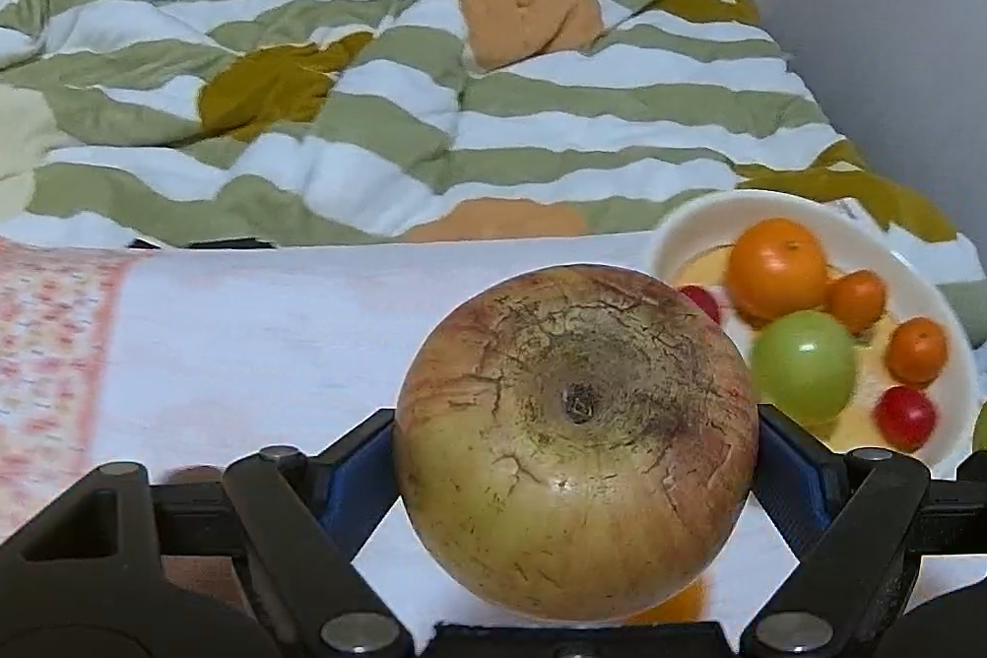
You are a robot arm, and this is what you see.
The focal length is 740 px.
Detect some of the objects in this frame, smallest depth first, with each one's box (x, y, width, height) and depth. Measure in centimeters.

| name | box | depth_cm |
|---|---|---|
| red cherry tomato | [874, 385, 64, 68] | 34.8 |
| orange fruit | [724, 218, 105, 104] | 37.4 |
| orange fruit | [885, 316, 64, 71] | 37.5 |
| orange fruit | [825, 269, 62, 67] | 38.9 |
| white bowl | [647, 189, 332, 285] | 41.4 |

